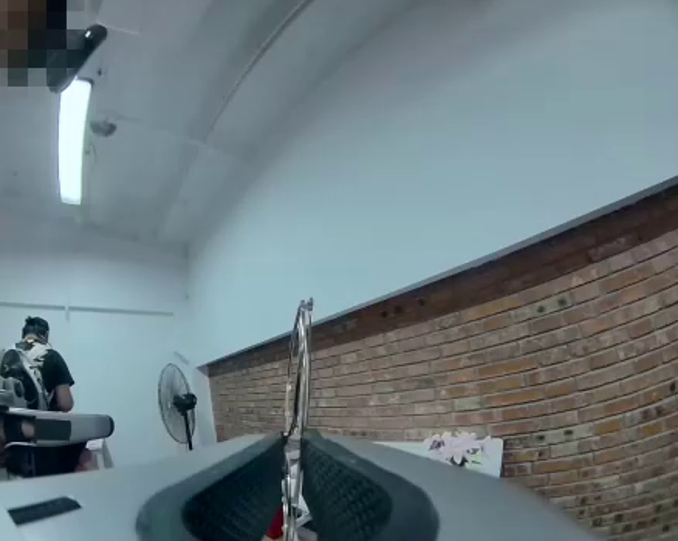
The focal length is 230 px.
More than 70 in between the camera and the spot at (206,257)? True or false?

true

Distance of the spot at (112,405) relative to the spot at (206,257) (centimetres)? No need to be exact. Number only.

188

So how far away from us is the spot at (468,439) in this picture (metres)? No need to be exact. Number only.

0.48

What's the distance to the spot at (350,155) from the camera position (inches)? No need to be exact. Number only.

50

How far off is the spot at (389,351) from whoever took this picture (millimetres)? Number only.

1085

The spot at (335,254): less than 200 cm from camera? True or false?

true

